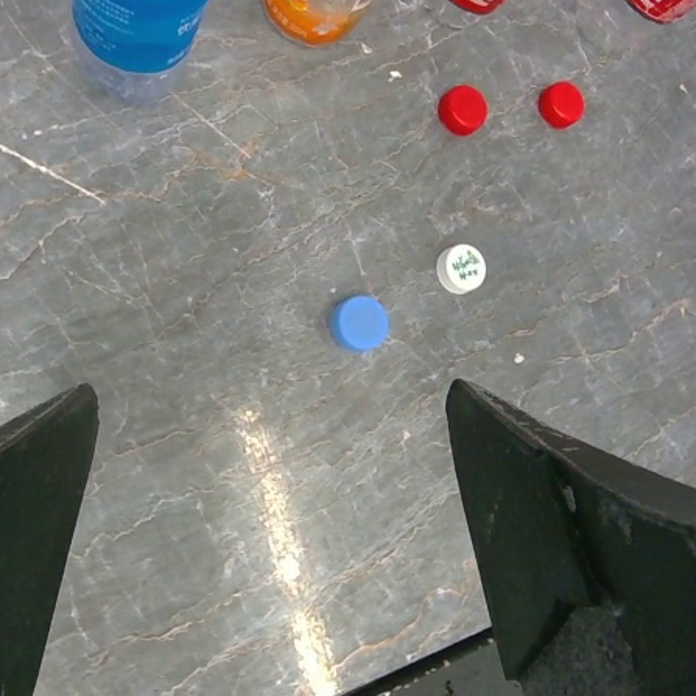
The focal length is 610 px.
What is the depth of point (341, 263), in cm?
36.7
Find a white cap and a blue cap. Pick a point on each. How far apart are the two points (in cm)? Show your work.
White cap: pixel (461, 267), depth ≈ 38.1 cm
Blue cap: pixel (360, 326), depth ≈ 35.4 cm
Difference in the image plane ≈ 7.7 cm
Depth difference = 38.1 - 35.4 = 2.7 cm
Total distance = √(difference in the image plane² + depth difference²) = √(7.7² + 2.7²) = 8.2 cm
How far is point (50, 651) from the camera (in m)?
0.288
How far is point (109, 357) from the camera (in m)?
0.317
